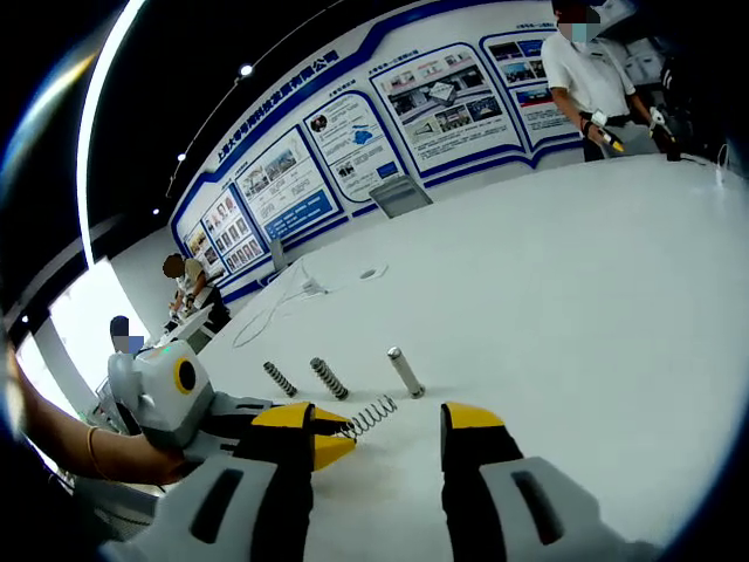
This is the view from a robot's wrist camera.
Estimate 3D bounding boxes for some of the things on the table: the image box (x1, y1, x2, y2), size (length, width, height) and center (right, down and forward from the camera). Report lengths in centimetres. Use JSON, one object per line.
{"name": "metal pin", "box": [387, 347, 425, 398], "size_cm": [1.2, 0.5, 5.8], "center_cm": [2.9, 8.3, 20.4]}

